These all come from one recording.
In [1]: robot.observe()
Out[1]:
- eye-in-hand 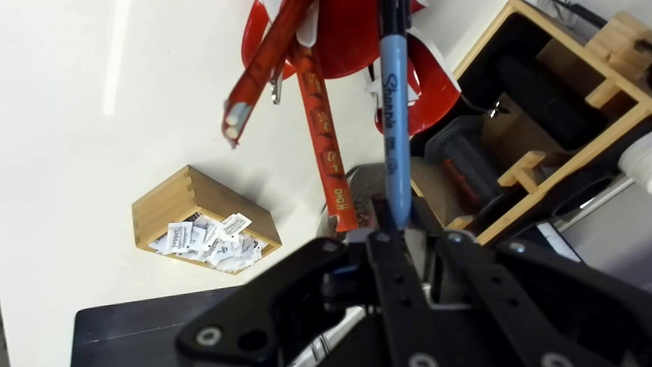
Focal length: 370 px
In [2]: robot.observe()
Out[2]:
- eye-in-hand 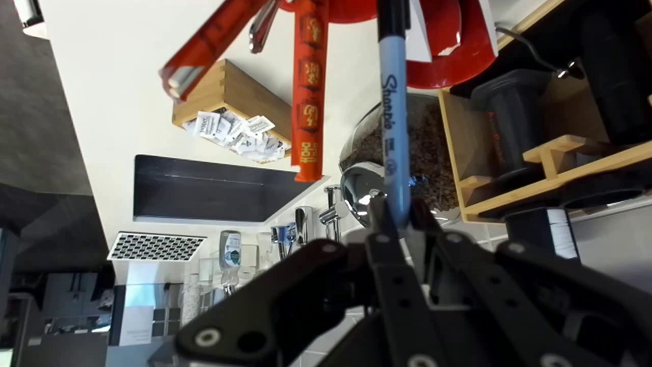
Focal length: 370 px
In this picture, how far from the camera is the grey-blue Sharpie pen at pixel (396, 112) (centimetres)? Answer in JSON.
{"value_cm": 15.5}

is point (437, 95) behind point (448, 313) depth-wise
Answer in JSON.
{"value": true}

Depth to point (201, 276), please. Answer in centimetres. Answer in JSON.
{"value_cm": 209.5}

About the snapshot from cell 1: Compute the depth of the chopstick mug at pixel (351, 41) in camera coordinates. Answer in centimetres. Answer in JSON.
{"value_cm": 25.1}

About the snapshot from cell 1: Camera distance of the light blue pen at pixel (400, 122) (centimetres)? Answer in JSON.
{"value_cm": 15.5}

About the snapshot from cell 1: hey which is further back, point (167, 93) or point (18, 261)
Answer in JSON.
{"value": "point (18, 261)"}

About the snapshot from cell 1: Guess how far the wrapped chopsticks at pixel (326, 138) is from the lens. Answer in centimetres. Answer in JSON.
{"value_cm": 24.0}

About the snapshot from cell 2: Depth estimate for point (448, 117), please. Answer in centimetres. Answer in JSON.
{"value_cm": 50.4}

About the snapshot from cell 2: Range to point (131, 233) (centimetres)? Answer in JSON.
{"value_cm": 133.1}

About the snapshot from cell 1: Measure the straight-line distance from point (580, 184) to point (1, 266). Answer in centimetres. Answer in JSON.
{"value_cm": 66.0}

